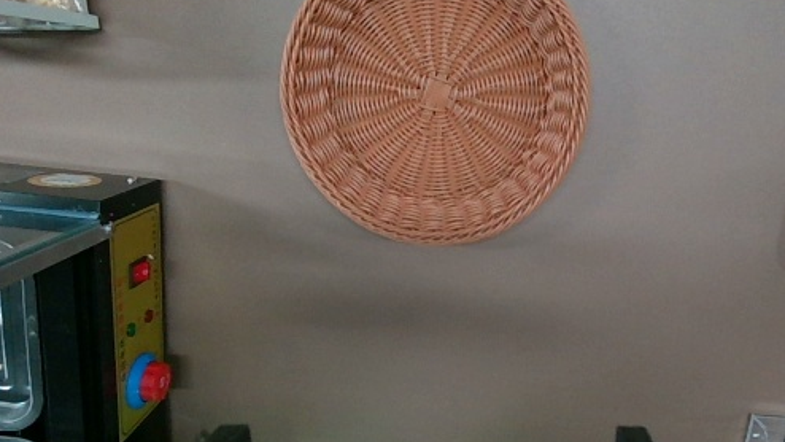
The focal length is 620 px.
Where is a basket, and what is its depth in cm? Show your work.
Location: (436, 70)
Edge pixels: (282, 86), (588, 86)
Apparent span = 588 − 282 = 306 px
Physical span ≈ 29.2 cm
Distance from the camera = focal length × physical span / apparent span = 620 × 29.2 / 306 = 59.2 cm
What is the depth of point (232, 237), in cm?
67.8
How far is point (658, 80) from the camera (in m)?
0.64
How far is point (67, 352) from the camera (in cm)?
57.0
